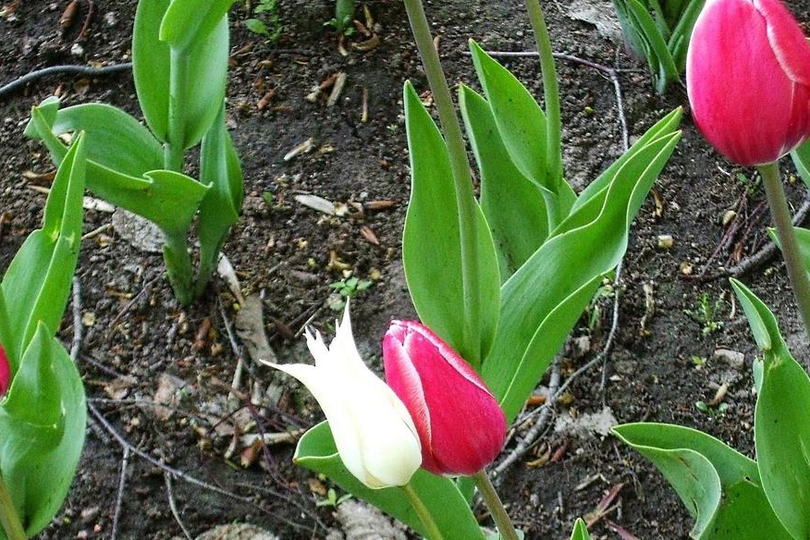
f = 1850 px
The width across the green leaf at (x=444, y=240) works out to 3.4 centimetres.
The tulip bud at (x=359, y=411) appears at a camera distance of 52.1 centimetres.
